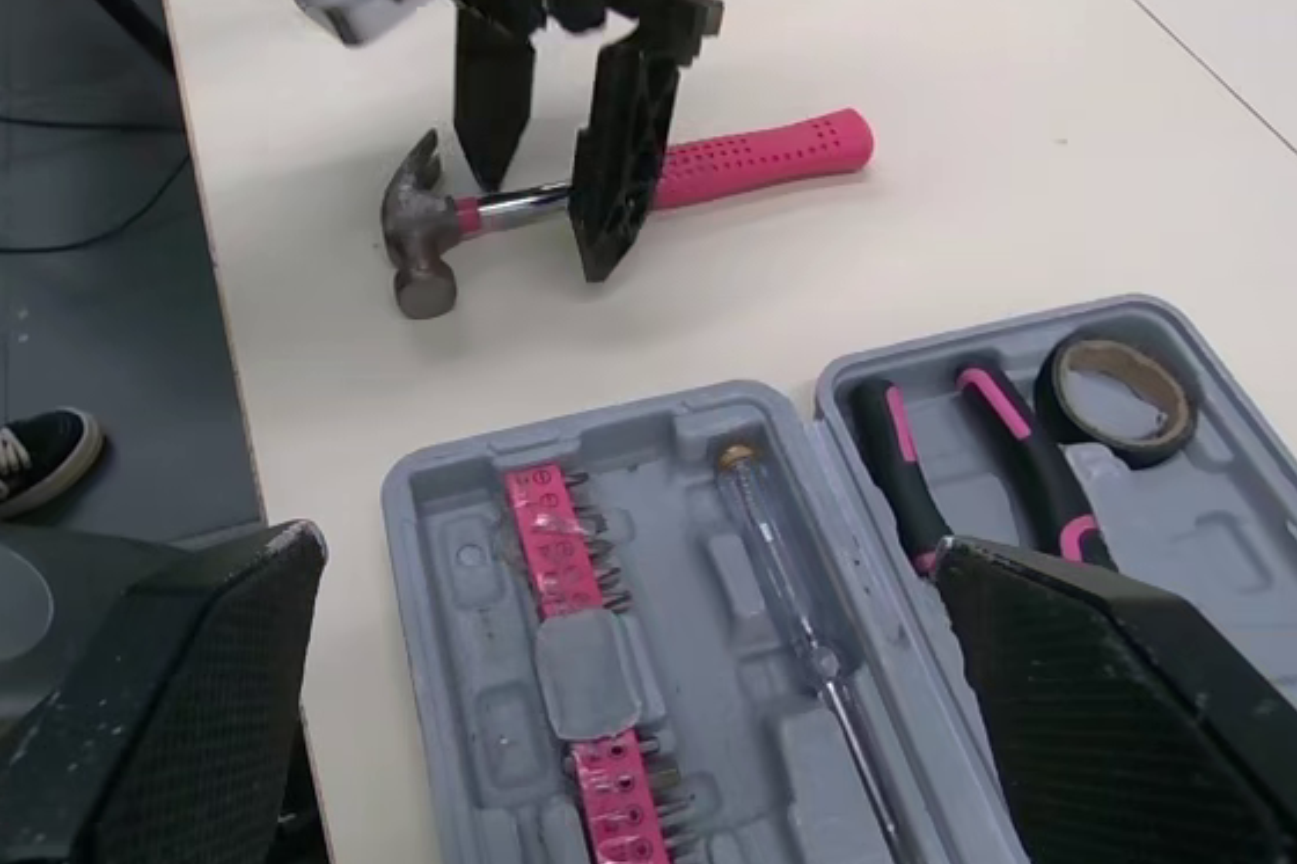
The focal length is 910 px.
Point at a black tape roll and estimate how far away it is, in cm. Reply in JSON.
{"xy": [1092, 355], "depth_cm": 27.7}
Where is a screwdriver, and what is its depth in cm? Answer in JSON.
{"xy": [742, 476], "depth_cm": 26.0}
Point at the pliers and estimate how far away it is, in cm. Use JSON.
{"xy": [1057, 506], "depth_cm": 24.7}
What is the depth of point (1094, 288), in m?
0.30
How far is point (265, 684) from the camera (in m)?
0.08
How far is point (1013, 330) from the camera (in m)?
0.28
